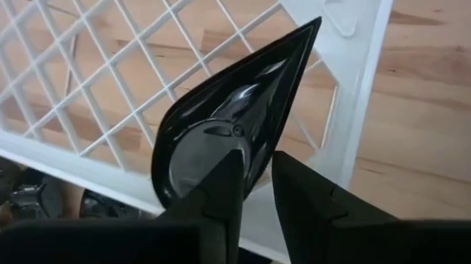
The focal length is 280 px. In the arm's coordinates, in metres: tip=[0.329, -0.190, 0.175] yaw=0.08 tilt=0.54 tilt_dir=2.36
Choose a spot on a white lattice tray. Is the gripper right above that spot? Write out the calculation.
White lattice tray: pixel (360, 69)
Going straight down, the gripper lands at: (263, 159)
Offset right in the picture ≈ 0.038 m
Offset up in the picture ≈ 0.039 m
Picture right, in the arm's axes = (cos(yaw), sin(yaw)) = (cos(0.08), sin(0.08)) = (0.997, 0.080)
Picture up, in the arm's axes = (-sin(yaw), cos(yaw)) = (-0.080, 0.997)
Move = offset right × picture right + offset up × picture up = 0.038 × (0.997, 0.080) + 0.039 × (-0.080, 0.997) = (0.035, 0.042) m
Target = tip + move = (0.329, -0.190) + (0.035, 0.042) = (0.364, -0.148) m
Length of the move = √(0.035² + 0.042²) = 0.055 m
Lined up (within 0.02 m)? 0.055 ≥ 0.02, so no
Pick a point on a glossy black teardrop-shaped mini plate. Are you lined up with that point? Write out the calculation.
Glossy black teardrop-shaped mini plate: pixel (231, 121)
Going straight down, the gripper lands at: (263, 159)
Offset right in the picture ≈ -0.013 m
Offset up in the picture ≈ 0.016 m
Picture right, in the arm's axes = (cos(yaw), sin(yaw)) = (cos(0.08), sin(0.08)) = (0.997, 0.080)
Picture up, in the arm's axes = (-sin(yaw), cos(yaw)) = (-0.080, 0.997)
Move = offset right × picture right + offset up × picture up = -0.013 × (0.997, 0.080) + 0.016 × (-0.080, 0.997) = (-0.014, 0.015) m
Target = tip + move = (0.329, -0.190) + (-0.014, 0.015) = (0.315, -0.175) m
Length of the move = √((-0.014)² + 0.015²) = 0.021 m
Lined up (within 0.02 m)? 0.021 ≥ 0.02, so no
